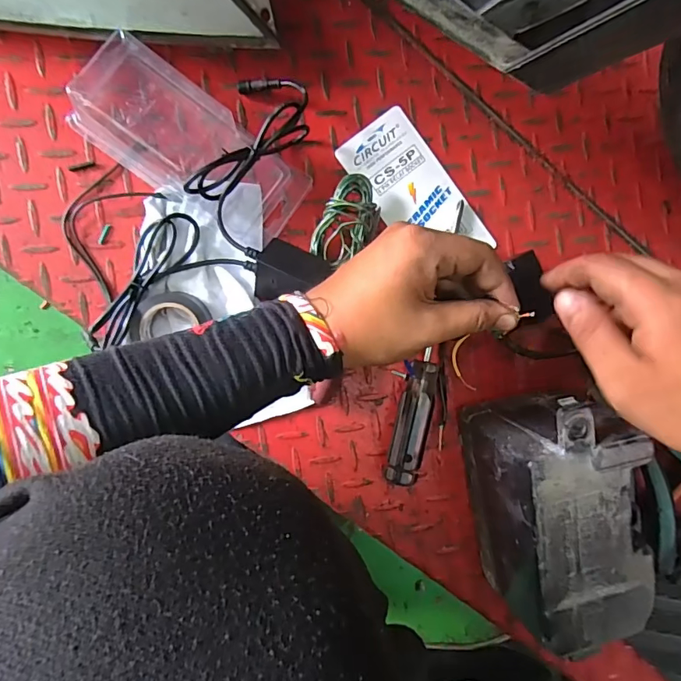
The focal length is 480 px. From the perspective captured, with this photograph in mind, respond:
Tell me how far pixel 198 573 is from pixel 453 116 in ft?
1.353

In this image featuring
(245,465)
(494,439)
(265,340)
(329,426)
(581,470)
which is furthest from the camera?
(329,426)

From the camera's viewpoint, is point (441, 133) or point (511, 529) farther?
point (441, 133)

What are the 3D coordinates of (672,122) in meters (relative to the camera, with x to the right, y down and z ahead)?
(0.243, -0.159, 0.351)

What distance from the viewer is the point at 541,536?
0.326 m

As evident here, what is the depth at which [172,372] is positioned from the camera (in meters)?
0.246

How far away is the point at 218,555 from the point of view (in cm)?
10.7

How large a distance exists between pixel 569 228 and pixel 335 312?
0.272 m

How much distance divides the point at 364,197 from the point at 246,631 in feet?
1.100

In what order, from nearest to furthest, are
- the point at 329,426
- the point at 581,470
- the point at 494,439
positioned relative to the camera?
the point at 581,470
the point at 494,439
the point at 329,426

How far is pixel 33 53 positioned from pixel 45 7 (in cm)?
4.5

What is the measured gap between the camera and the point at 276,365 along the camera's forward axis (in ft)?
0.873

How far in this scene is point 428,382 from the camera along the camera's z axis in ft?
1.301

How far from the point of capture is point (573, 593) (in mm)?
340

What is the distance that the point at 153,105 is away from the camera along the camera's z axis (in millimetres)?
378

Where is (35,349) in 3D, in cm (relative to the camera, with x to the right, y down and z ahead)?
(-32.7, 1.0, 51.3)

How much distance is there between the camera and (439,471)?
418 mm

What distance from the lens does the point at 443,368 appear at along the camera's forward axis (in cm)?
41.2

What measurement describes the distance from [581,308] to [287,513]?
0.228 metres

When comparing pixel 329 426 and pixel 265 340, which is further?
pixel 329 426

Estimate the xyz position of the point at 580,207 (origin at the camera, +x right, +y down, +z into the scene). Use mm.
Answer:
(217, -120, 432)

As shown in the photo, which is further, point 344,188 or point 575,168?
point 575,168

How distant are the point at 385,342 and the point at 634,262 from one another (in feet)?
0.478
